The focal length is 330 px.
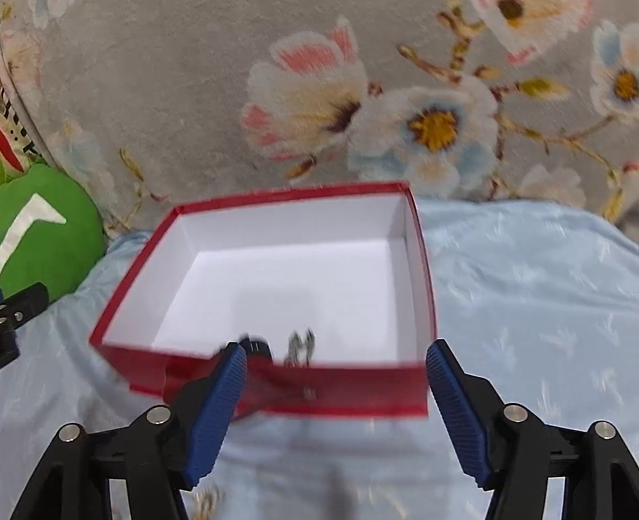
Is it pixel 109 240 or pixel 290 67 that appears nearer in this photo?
pixel 290 67

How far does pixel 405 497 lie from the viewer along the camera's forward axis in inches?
8.17

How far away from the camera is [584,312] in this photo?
0.315m

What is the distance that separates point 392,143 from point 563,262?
28.6cm

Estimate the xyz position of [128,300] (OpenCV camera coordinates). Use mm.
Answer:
(-226, 47, 344)

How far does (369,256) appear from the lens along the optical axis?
43.3 cm

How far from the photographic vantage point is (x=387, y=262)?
16.50 inches

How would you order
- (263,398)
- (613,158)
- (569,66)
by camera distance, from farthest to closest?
(613,158) → (569,66) → (263,398)

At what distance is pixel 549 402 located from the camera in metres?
0.243

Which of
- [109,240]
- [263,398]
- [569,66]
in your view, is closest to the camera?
[263,398]

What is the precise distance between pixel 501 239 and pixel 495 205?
0.091m

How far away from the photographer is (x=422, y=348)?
0.904 ft

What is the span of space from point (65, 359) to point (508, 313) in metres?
0.604

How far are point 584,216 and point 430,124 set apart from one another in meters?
0.288

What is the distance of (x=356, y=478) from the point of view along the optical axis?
227 mm

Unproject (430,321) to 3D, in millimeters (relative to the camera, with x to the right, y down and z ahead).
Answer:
(84, 47, 239)

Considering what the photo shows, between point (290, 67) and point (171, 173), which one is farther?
point (171, 173)

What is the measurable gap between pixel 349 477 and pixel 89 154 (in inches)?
24.51

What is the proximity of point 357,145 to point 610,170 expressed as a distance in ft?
1.345

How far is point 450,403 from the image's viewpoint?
0.087m

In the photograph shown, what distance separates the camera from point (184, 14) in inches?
12.09

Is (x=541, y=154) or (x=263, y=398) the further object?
(x=541, y=154)

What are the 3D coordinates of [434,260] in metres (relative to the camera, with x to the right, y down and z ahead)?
(0.145, 0.000, 0.404)
